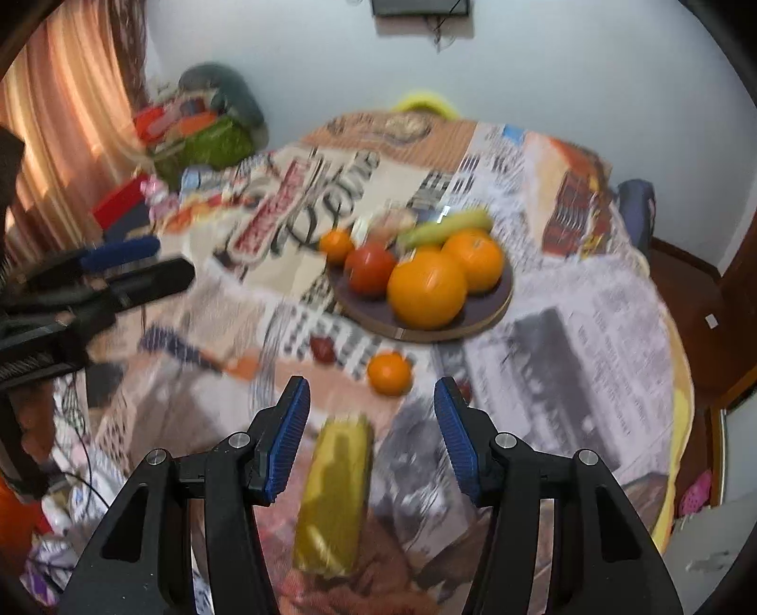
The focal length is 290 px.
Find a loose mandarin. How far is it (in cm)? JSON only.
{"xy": [389, 374], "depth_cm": 20.7}
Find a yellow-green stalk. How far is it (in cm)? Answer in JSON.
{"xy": [336, 492], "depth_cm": 15.0}
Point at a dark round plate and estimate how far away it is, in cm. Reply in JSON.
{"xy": [497, 308], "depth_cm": 24.7}
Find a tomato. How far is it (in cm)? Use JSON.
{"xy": [369, 270], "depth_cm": 25.1}
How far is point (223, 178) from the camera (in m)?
0.690
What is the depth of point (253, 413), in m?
0.212
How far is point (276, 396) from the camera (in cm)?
22.4
